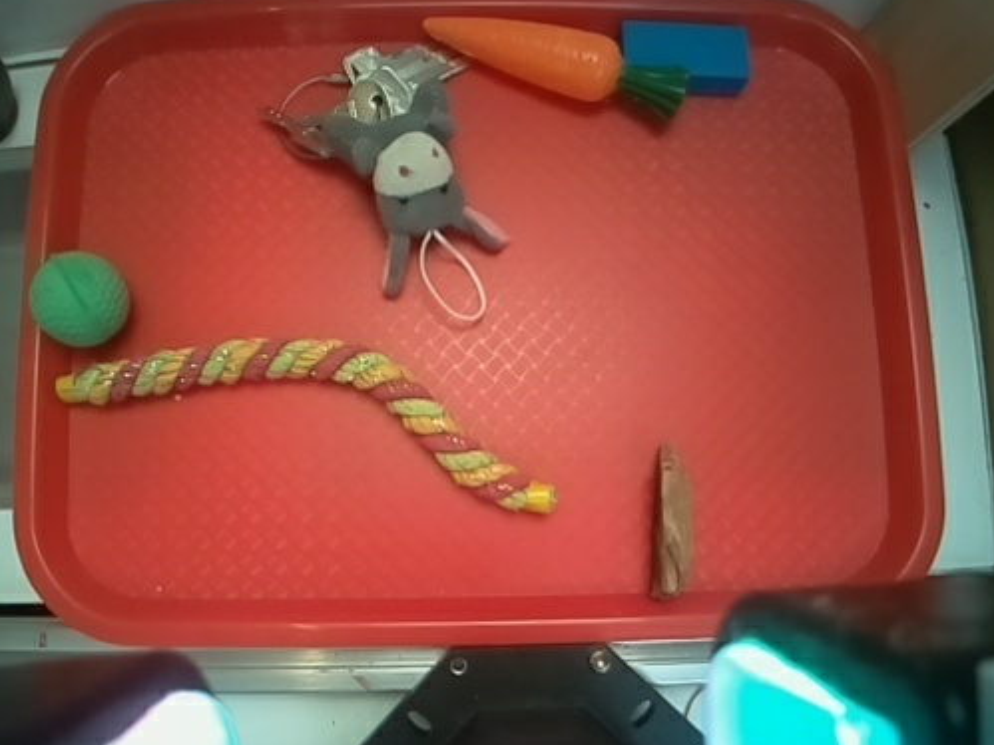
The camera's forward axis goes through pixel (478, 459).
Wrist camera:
### so where's the green ball relative to the camera? x, y, z please, in centimetres, axes x right, y down, z forward.
(-16.4, -6.7, 26.4)

